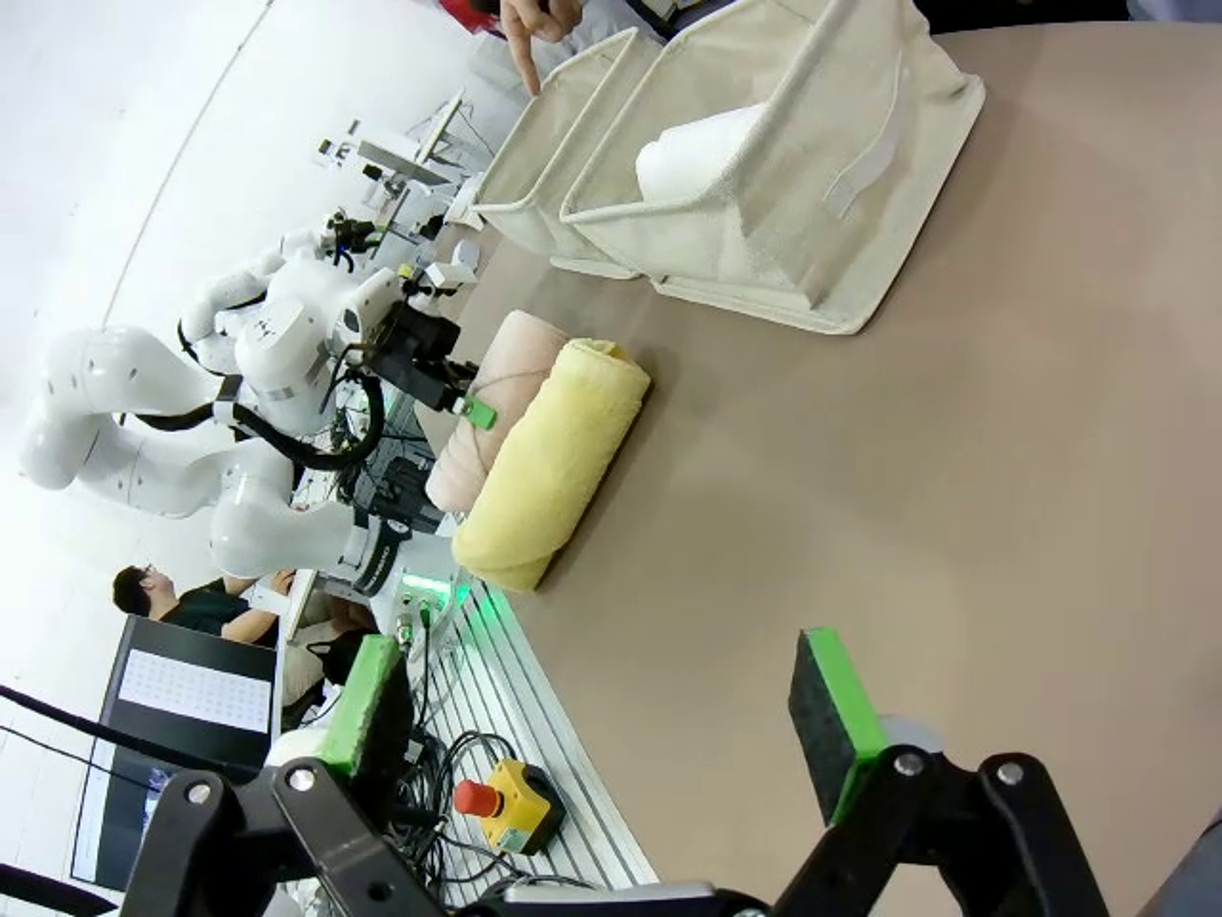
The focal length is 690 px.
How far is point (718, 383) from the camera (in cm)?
49.7
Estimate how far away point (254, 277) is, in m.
1.868
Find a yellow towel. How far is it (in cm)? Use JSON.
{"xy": [554, 459], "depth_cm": 54.1}
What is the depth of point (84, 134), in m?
3.300
